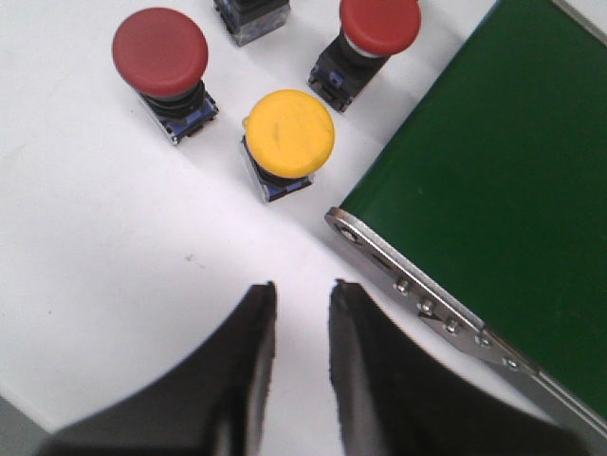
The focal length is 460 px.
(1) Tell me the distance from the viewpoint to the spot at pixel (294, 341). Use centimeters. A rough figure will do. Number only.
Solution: 26
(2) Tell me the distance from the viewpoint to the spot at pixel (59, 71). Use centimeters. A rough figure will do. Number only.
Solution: 26
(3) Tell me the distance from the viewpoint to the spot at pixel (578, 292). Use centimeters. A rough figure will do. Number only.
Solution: 21
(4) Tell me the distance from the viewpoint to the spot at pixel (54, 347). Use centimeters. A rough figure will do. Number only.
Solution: 24
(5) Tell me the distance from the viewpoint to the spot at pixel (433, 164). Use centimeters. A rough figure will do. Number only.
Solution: 21
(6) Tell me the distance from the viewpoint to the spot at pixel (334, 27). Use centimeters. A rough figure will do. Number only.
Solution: 29
